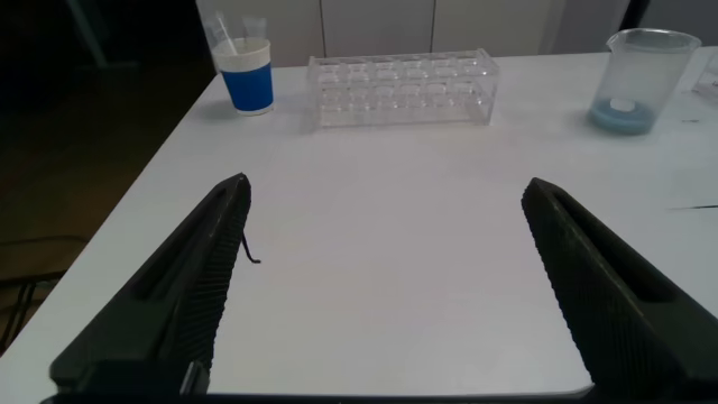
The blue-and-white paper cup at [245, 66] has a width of 0.064 m.
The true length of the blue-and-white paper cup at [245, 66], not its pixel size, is 0.105 m.
